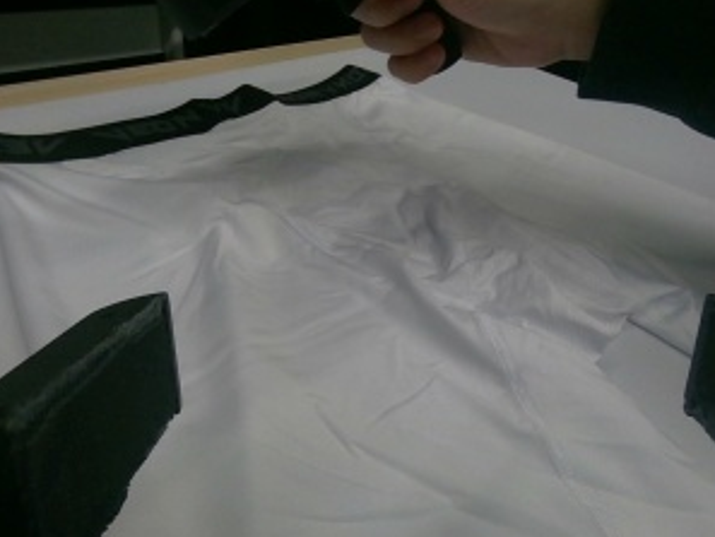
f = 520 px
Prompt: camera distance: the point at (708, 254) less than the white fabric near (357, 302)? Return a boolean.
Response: False

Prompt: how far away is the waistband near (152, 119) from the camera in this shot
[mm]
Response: 361 mm

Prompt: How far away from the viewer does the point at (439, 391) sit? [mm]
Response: 205 mm

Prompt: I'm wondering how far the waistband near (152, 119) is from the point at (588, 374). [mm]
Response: 314 mm

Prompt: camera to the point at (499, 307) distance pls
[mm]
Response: 248 mm

